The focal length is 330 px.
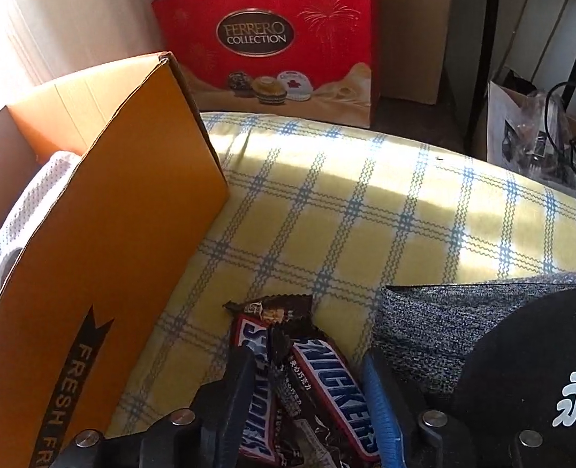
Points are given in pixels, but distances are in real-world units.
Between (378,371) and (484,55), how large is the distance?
2.270 feet

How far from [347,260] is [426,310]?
0.057m

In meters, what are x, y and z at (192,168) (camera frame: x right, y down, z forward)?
(-0.047, -0.033, 0.155)

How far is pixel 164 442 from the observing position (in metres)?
0.062

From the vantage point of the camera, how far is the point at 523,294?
0.109m

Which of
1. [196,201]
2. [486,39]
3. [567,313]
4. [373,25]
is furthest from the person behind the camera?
[486,39]

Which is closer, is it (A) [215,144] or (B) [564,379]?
(B) [564,379]

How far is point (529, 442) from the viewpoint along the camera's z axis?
0.173 feet

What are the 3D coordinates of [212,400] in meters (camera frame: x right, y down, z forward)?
(-0.022, 0.046, 0.082)

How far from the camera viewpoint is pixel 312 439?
0.101 metres

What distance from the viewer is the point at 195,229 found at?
0.171 m

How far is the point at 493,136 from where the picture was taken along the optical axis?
1.199 feet

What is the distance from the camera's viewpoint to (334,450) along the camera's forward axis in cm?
9.4

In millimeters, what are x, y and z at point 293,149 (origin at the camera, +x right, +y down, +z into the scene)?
(3, -53, 203)

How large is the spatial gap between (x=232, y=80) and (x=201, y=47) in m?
0.076

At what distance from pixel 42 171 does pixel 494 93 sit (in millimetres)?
556

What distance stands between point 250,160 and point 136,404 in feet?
0.506

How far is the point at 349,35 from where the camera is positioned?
352mm

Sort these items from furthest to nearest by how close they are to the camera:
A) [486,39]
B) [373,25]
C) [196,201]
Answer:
[486,39], [373,25], [196,201]

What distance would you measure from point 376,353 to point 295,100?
1.466 feet

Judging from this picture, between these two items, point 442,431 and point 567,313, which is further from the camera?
point 567,313

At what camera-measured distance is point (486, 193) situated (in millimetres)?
167

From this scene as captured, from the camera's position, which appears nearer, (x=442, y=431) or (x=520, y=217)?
(x=442, y=431)
